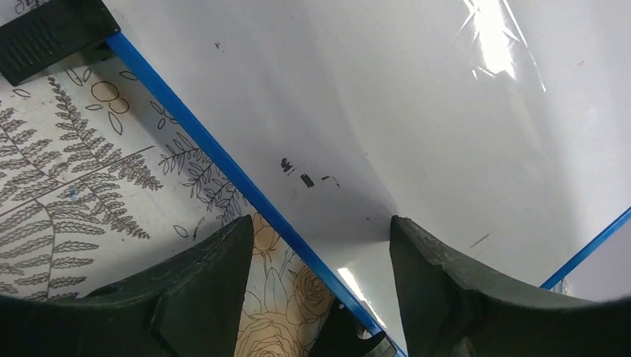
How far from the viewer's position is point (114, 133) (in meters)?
0.127

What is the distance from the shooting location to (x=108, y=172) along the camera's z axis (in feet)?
0.401

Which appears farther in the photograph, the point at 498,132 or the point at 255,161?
the point at 498,132

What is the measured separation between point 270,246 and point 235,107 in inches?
2.64

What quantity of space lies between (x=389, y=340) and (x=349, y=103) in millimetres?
100

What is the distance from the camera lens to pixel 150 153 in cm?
13.4

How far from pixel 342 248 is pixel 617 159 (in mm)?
150

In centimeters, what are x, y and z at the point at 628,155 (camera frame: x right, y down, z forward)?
(16.0, -1.2, 17.3)

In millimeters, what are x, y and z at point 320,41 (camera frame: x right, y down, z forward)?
(2, -50, 129)

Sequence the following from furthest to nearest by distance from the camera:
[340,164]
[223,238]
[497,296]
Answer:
[340,164] → [223,238] → [497,296]

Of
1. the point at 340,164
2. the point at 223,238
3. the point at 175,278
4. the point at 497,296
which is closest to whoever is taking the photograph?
the point at 497,296

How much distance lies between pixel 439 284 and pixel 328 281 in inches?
2.59

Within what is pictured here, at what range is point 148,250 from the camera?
125mm

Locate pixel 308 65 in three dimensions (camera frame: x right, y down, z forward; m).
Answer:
(-0.002, -0.042, 0.131)

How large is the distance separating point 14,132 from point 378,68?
122mm

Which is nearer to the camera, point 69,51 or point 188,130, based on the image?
point 69,51

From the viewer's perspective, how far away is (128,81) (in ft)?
0.444

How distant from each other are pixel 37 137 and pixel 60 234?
0.031m

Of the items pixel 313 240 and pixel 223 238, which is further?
pixel 313 240

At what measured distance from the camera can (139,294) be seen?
71 mm

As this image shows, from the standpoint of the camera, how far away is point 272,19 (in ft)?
0.405

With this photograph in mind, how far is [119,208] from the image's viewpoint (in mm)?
122

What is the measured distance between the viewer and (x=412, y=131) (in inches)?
5.74
